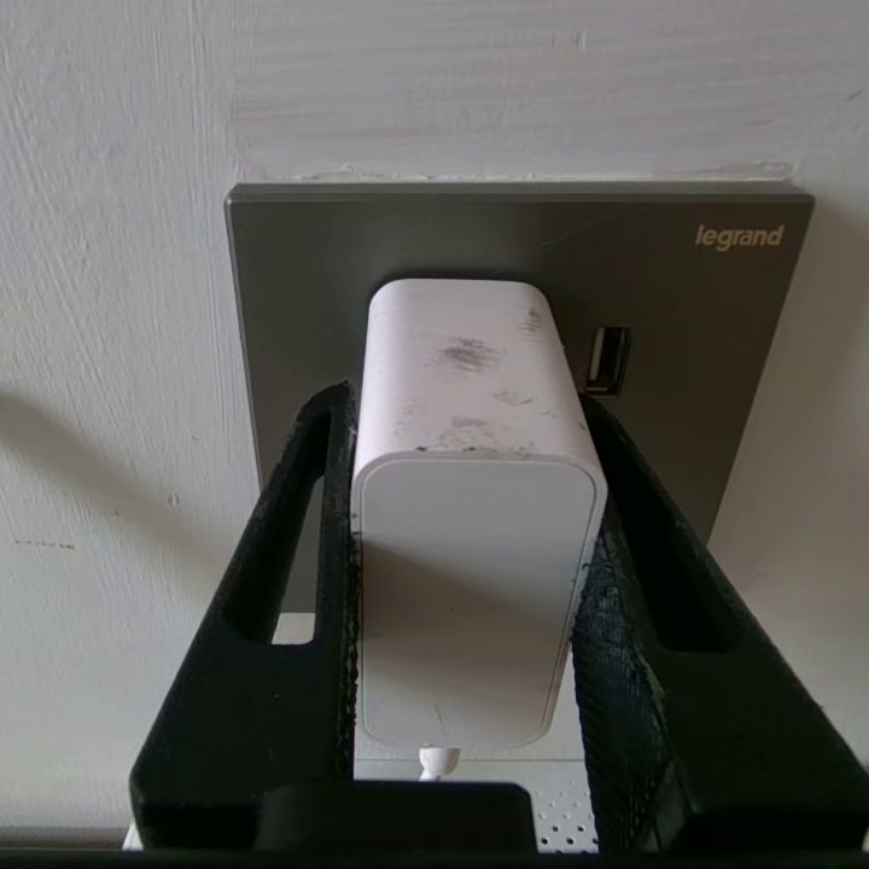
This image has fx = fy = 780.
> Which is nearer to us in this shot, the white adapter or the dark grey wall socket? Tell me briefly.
Should be the white adapter.
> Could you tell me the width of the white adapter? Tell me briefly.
Something like 3.0 cm.
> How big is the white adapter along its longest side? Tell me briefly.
Around 7.3 cm, longest side.
